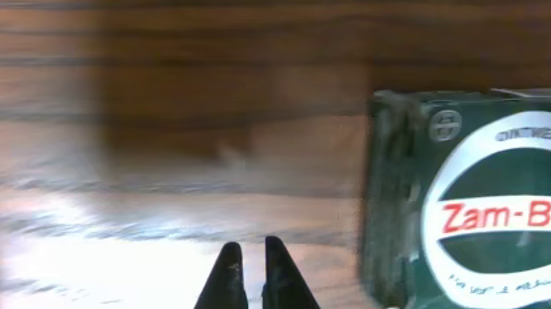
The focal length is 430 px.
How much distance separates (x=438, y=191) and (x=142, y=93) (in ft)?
0.258

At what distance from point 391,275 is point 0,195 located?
10.6 cm

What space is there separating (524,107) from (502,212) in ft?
0.088

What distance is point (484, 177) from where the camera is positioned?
11.1 centimetres

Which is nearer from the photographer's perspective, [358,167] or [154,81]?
[154,81]

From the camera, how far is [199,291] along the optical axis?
12.9cm

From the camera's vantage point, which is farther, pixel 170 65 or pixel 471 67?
pixel 471 67

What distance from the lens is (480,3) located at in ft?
0.418

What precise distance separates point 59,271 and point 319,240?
7.5cm

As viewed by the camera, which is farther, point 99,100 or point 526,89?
point 526,89

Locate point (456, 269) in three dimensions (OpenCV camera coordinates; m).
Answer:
(0.045, 0.029, 0.115)

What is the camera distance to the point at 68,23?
0.102 metres

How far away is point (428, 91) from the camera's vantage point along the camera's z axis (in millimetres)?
130

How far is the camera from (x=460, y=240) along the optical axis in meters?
0.113

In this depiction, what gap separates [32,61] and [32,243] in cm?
4.9

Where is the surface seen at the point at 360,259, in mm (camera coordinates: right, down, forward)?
(26, 32, 139)

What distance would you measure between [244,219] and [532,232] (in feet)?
0.247

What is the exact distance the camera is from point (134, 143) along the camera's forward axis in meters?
0.113

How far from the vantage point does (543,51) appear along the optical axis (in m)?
0.136

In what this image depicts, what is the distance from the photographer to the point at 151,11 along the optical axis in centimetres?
10.6

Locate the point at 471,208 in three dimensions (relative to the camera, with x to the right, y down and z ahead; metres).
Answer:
(0.048, 0.013, 0.112)
